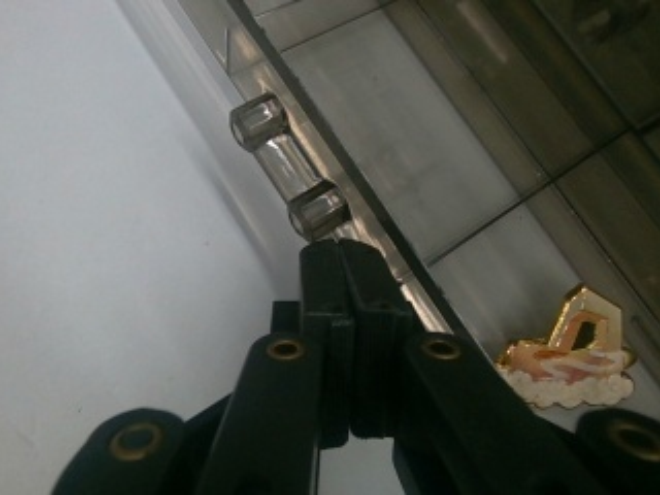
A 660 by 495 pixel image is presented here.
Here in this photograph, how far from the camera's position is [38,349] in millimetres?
95

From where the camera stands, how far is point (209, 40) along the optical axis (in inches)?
4.62

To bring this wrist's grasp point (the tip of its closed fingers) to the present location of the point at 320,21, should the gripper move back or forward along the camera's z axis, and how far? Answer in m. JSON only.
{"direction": "forward", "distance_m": 0.023}

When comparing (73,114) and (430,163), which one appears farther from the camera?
(430,163)

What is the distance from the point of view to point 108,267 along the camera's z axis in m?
0.10

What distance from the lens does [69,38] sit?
0.12 metres

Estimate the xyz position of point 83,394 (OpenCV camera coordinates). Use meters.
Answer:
(-0.055, 0.033, 0.095)

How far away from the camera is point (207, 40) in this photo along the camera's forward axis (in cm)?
11.8

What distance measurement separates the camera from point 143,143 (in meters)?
0.11

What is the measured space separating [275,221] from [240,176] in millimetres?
15

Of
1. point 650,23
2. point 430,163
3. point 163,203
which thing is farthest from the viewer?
point 430,163

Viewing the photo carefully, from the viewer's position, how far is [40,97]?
110 millimetres

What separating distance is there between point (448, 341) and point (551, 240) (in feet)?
0.27

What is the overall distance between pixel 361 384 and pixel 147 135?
86 mm

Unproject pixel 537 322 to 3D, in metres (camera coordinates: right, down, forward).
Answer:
(0.056, 0.020, 0.126)

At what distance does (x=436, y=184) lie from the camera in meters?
0.13

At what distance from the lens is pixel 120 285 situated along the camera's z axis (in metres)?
0.10

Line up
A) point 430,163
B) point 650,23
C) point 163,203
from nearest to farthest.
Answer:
point 650,23 → point 163,203 → point 430,163

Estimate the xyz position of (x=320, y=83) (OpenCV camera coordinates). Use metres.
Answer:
(-0.003, -0.048, 0.131)

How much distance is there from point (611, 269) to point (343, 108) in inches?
3.18

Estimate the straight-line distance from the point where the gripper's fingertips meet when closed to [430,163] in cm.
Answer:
4.7

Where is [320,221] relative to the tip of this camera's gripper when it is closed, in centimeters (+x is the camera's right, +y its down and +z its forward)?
(0.0, -1.2, -1.8)

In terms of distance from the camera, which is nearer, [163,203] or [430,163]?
[163,203]

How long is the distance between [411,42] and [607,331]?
0.315 feet

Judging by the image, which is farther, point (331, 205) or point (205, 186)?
point (205, 186)

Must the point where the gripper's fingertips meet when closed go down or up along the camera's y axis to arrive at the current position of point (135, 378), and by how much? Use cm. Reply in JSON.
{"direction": "down", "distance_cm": 2.4}

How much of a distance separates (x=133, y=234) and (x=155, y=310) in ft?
0.07
